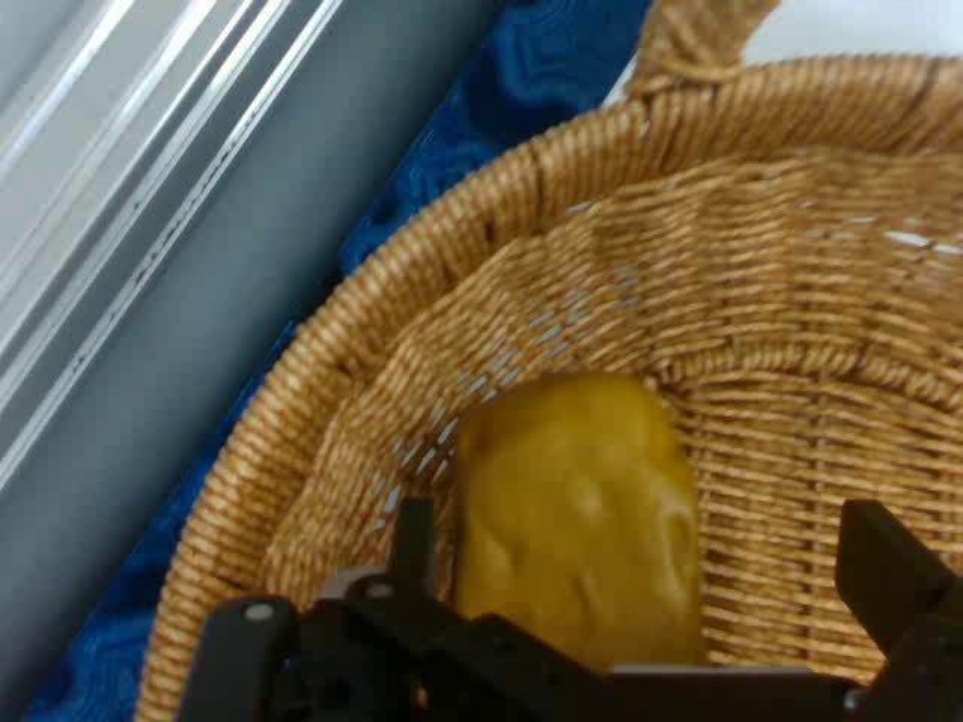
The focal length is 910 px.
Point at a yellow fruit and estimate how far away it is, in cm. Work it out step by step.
Location: (580, 545)
Edge pixels: (462, 529), (696, 517)
Size in pixels = sqrt((696 - 462)**2 + (529 - 517)**2) = 234 px
Physical size ~ 4.7 cm
Distance = focal length * physical size / size in pixels = 910 * 4.7 / 234 = 18.3 cm
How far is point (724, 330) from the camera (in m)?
0.227
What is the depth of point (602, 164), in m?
0.181
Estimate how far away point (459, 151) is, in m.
0.477
